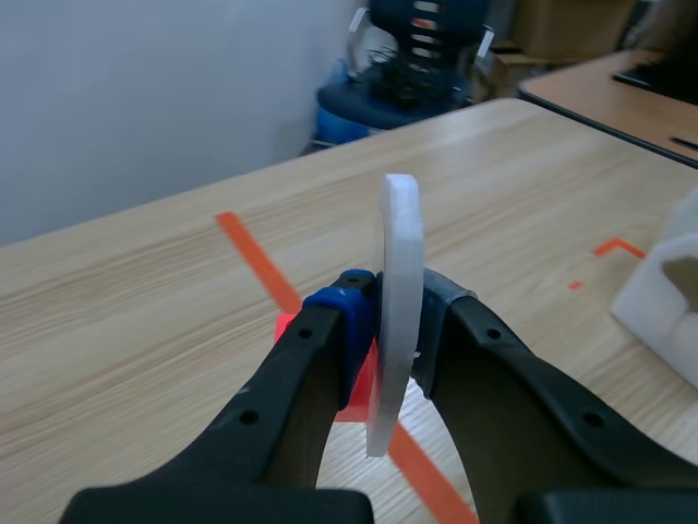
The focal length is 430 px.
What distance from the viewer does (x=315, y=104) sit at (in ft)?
5.738

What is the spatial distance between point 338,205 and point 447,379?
1.149ft

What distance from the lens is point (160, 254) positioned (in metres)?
0.397

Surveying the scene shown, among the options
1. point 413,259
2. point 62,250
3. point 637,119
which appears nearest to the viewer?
point 413,259

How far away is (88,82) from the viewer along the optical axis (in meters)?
0.827

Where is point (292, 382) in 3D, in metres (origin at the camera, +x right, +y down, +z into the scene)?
(-0.013, 0.025, 0.096)

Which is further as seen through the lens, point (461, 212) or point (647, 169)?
point (647, 169)

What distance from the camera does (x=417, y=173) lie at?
0.516 m

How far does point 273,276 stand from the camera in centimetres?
37.9

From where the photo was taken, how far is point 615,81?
0.771 meters

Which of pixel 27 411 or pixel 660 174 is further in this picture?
pixel 660 174

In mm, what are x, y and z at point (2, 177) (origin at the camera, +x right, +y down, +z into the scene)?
(-608, -163, 738)

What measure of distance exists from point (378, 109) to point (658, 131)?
37.41 inches

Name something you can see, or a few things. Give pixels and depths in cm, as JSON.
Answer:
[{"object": "disc", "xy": [398, 217], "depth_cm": 11.7}]

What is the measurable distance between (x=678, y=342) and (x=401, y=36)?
62.27 inches

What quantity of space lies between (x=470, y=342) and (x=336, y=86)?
161.7cm

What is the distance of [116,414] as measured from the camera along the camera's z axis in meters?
0.280

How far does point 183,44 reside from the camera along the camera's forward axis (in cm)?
102.1
